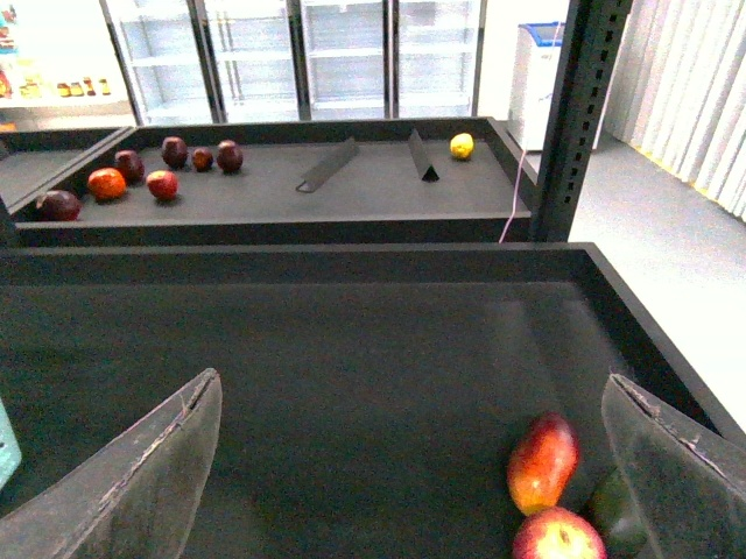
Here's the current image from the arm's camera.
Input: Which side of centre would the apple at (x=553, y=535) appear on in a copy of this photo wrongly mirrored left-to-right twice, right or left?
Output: right
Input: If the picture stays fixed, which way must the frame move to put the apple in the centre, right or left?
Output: right
